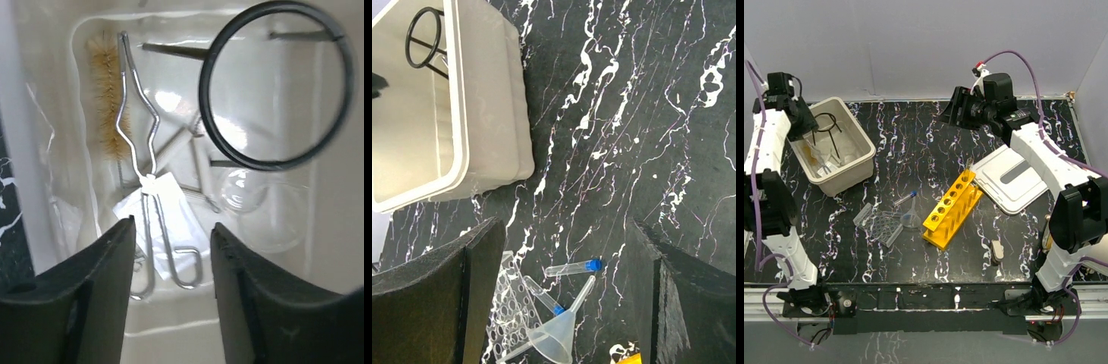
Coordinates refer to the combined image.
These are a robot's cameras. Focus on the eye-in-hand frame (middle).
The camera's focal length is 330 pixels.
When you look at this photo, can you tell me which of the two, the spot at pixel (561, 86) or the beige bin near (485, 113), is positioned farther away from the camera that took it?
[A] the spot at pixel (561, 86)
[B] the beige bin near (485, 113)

[A] the spot at pixel (561, 86)

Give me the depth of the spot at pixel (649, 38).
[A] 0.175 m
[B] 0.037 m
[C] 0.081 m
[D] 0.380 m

[D] 0.380 m

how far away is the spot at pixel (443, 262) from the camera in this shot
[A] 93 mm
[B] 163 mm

[A] 93 mm

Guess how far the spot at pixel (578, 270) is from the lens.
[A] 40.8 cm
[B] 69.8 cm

[A] 40.8 cm

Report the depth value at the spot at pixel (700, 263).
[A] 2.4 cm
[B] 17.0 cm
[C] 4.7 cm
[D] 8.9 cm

[D] 8.9 cm

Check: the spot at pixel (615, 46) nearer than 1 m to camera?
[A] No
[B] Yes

[B] Yes

